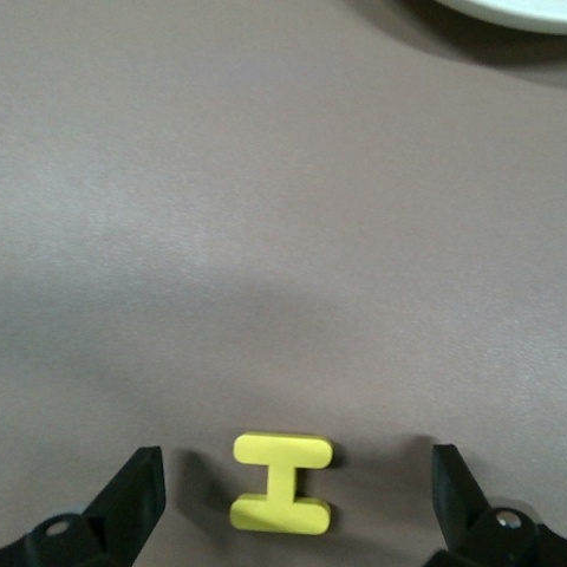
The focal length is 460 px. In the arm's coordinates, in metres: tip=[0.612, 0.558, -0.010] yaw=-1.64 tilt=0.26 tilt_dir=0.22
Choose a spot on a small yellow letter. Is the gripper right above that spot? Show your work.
Small yellow letter: pixel (274, 510)
Where the gripper would land: (298, 451)
Gap right in the image ≈ -0.005 m
Gap up in the image ≈ -0.014 m
Image right, in the arm's axes = (cos(yaw), sin(yaw)) = (cos(-1.64), sin(-1.64)) = (-0.069, -0.998)
Image up, in the arm's axes = (-sin(yaw), cos(yaw)) = (0.998, -0.069)
Move = gap right · image right + gap up · image up = -0.005 · (-0.069, -0.998) + (-0.014) · (0.998, -0.069) = (-0.014, 0.006) m
Goal = tip + move = (0.612, 0.558) + (-0.014, 0.006) = (0.598, 0.564) m
Distance to move = √((-0.014)² + 0.006²) = 0.015 m
Lined up (within 0.02 m)? 0.015 < 0.02, so yes
